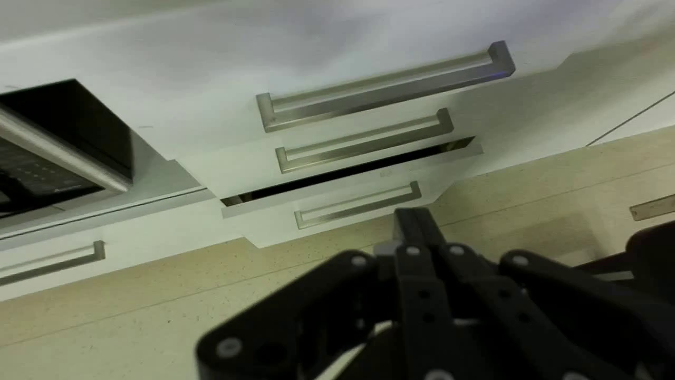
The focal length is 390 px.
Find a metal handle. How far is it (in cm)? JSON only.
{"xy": [413, 196], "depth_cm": 82.7}
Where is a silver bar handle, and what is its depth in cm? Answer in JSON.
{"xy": [97, 256], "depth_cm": 65.4}
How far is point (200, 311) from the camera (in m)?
0.950
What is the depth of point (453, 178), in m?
0.805
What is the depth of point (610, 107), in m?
0.785
